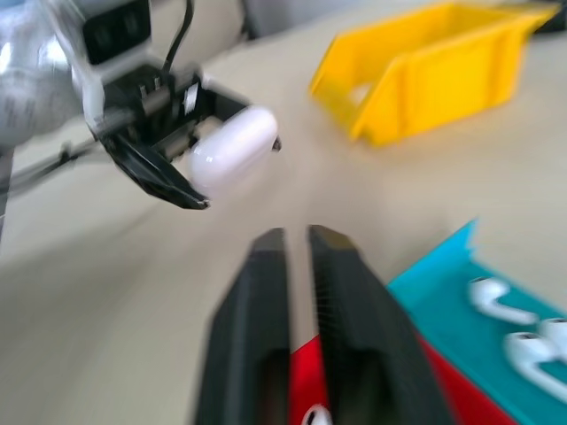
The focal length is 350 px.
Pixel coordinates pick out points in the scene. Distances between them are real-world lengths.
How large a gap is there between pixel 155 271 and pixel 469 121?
1.060ft

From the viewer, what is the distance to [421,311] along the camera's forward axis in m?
0.201

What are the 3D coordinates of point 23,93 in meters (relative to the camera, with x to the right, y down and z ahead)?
(-0.182, -0.084, 0.247)

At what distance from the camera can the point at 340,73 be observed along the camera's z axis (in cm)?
40.5

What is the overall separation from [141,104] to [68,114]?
100 millimetres

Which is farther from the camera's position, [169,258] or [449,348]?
[169,258]

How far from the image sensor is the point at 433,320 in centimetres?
19.5

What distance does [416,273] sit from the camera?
0.632 ft

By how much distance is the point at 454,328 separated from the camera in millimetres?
189

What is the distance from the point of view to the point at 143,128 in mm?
230

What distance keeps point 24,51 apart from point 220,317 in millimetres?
276

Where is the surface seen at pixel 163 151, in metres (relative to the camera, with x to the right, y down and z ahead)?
(-0.083, -0.042, 0.250)

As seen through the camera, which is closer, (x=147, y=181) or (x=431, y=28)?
(x=147, y=181)

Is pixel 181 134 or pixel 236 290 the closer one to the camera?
pixel 236 290

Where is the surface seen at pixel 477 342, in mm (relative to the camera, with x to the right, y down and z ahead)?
(103, 68, 181)

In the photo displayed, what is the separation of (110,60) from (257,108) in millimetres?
100

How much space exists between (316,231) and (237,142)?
10.2 cm

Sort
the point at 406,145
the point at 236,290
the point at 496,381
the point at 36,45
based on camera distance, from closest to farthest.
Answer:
the point at 236,290 → the point at 496,381 → the point at 36,45 → the point at 406,145

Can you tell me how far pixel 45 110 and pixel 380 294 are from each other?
290 mm

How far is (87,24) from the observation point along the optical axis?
0.186m

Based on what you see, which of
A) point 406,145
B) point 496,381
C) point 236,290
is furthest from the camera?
point 406,145

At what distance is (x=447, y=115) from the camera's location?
1.119ft

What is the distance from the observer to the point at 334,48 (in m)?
0.388
